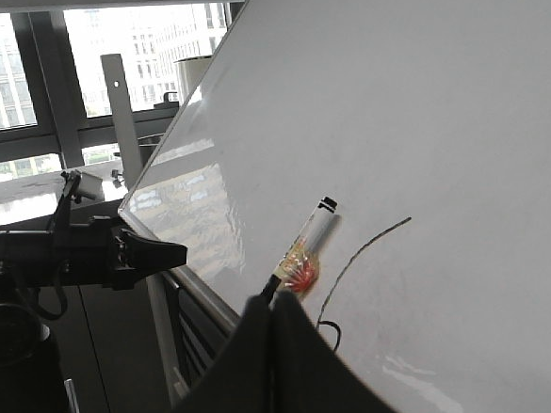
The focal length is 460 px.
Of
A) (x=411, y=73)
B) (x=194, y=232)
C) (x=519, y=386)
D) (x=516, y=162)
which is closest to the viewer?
(x=519, y=386)

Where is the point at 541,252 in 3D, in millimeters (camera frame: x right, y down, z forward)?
(155, 27, 273)

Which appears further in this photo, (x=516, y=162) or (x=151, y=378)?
(x=151, y=378)

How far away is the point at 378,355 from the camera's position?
31.6 centimetres

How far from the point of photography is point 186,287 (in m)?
0.56

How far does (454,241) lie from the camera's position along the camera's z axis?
32.1 centimetres

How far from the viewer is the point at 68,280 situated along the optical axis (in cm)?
44.5

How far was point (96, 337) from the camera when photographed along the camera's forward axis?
1140mm

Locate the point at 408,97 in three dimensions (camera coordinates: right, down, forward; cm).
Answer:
(12.4, -10.2, 43.1)

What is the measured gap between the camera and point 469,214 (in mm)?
323

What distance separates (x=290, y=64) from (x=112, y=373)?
93.0 cm

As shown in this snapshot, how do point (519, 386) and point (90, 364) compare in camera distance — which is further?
point (90, 364)

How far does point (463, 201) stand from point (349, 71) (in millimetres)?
247

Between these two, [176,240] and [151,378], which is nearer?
[176,240]

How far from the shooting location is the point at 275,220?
0.50m

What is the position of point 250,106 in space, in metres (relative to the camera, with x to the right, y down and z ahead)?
(-0.038, -0.150, 0.691)

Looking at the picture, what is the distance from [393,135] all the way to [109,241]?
288mm

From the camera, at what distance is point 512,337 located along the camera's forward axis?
0.853ft

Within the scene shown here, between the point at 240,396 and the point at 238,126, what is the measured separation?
63.9 centimetres

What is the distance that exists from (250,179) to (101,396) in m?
0.88

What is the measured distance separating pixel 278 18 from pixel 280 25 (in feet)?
0.10

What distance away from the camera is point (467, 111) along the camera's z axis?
368mm

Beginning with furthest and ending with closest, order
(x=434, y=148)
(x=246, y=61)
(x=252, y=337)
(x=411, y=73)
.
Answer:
(x=246, y=61), (x=411, y=73), (x=434, y=148), (x=252, y=337)
